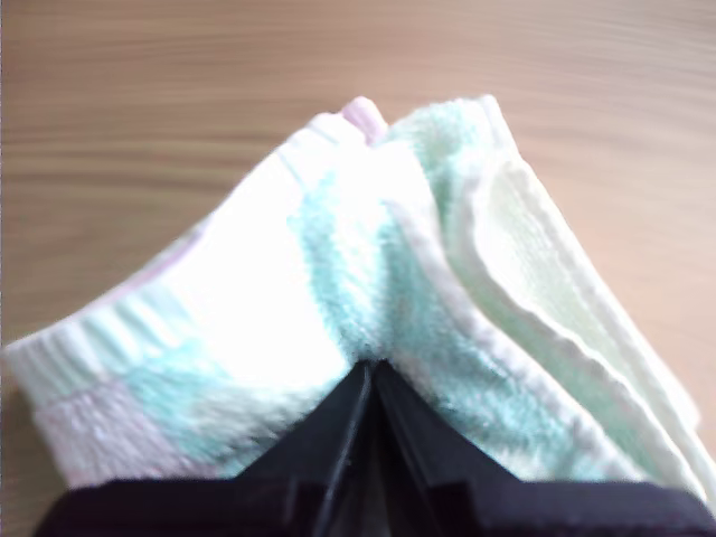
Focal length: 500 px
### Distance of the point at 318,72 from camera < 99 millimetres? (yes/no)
No

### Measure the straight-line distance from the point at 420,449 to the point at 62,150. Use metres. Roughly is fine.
0.11 metres

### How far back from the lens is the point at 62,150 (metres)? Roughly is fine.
0.13 metres

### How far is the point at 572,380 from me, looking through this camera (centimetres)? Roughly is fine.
12 centimetres

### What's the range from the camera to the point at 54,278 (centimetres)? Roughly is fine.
13 centimetres

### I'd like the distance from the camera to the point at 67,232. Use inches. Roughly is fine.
5 inches

